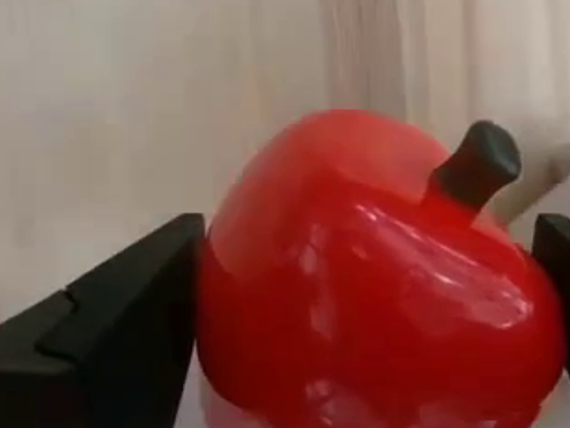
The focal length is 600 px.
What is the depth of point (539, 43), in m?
0.211
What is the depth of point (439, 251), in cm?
7.7
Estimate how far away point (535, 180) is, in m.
0.216
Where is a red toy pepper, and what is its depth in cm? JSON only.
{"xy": [378, 299], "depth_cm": 7.6}
